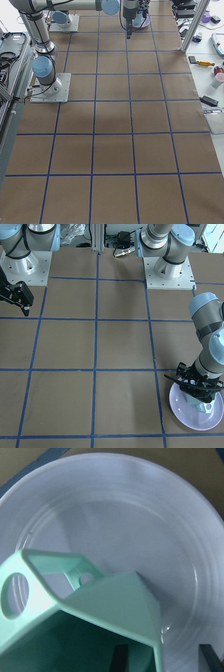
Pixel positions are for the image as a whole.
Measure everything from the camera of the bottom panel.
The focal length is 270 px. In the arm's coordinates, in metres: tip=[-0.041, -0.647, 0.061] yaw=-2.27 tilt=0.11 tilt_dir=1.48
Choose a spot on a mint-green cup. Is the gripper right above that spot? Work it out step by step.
Mint-green cup: at (101, 616)
Spot straight below the gripper: (164, 621)
Error right in the picture ≈ -0.025 m
Error up in the picture ≈ 0.044 m
Picture right, in the arm's axes = (cos(yaw), sin(yaw)) = (cos(-2.27), sin(-2.27)) = (-0.644, -0.765)
Picture up, in the arm's axes = (-sin(yaw), cos(yaw)) = (0.765, -0.644)
Move = error right × picture right + error up × picture up = -0.025 × (-0.644, -0.765) + 0.044 × (0.765, -0.644) = (0.050, -0.009) m
Target = tip + move = (-0.041, -0.647) + (0.050, -0.009) = (0.009, -0.656) m
Length of the move = √(0.050² + (-0.009)²) = 0.051 m
Lined up (within 0.02 m)? 0.051 ≥ 0.02, so no
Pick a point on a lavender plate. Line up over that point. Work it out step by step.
Lavender plate: at (147, 512)
Spot straight below the gripper: (164, 621)
Error right in the picture ≈ -0.013 m
Error up in the picture ≈ 0.088 m
Picture right, in the arm's axes = (cos(yaw), sin(yaw)) = (cos(-2.27), sin(-2.27)) = (-0.644, -0.765)
Picture up, in the arm's axes = (-sin(yaw), cos(yaw)) = (0.765, -0.644)
Move = error right × picture right + error up × picture up = -0.013 × (-0.644, -0.765) + 0.088 × (0.765, -0.644) = (0.076, -0.047) m
Target = tip + move = (-0.041, -0.647) + (0.076, -0.047) = (0.035, -0.694) m
Length of the move = √(0.076² + (-0.047)²) = 0.089 m
Already lined up (within 0.02 m)? 0.089 ≥ 0.02, so no
